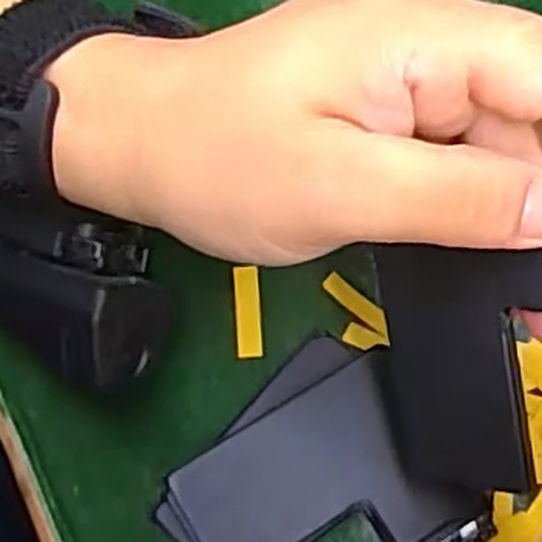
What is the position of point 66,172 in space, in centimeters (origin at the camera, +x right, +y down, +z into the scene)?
(-4.6, -2.2, 20.9)

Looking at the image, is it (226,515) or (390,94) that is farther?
(226,515)

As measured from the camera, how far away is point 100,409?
0.28 metres

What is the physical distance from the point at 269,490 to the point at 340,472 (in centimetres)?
2.1

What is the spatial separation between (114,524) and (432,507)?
0.09 metres

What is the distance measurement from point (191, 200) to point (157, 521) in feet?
0.40

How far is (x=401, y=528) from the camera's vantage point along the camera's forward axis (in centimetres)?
25.5

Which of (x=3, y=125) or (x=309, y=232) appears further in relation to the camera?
(x=3, y=125)

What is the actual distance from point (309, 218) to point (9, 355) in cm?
14.5

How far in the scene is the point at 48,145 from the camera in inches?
8.20

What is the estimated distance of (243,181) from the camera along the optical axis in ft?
0.58

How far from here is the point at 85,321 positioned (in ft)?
0.75

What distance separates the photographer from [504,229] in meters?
0.18

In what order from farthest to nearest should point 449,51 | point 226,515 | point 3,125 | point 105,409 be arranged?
1. point 105,409
2. point 226,515
3. point 3,125
4. point 449,51

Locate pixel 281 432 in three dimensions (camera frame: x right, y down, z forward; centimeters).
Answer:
(0.3, 4.7, 26.2)

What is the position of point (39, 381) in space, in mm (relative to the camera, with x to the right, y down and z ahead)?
(-71, 34, 283)

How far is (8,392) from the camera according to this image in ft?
0.92

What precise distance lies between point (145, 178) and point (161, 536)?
0.12 m

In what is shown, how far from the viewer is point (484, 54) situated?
0.17m

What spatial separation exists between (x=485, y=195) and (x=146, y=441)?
146 mm

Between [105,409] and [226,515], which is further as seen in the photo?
[105,409]

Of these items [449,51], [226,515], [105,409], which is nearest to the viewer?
[449,51]

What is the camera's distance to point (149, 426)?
277 millimetres
